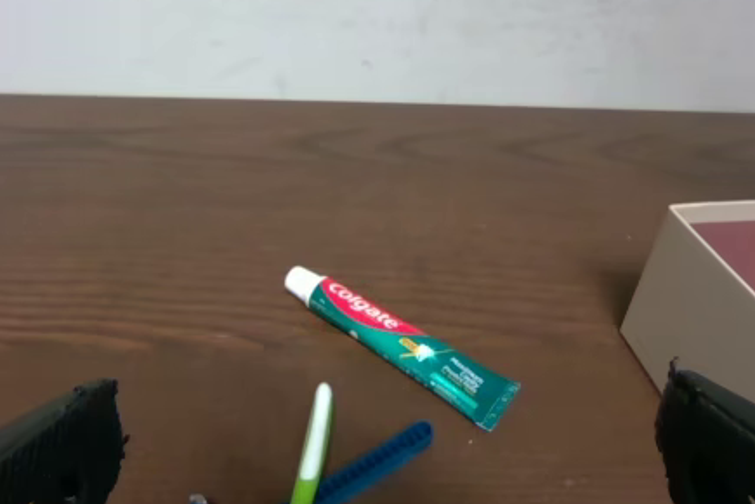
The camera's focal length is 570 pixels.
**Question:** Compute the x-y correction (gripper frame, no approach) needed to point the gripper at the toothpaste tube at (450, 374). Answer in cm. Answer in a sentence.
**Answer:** To center the toothpaste tube at (450, 374) on the tool axis, the gripper moves 3.7 cm right and 13.3 cm down.

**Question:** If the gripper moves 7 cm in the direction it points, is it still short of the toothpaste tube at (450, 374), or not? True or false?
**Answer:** True.

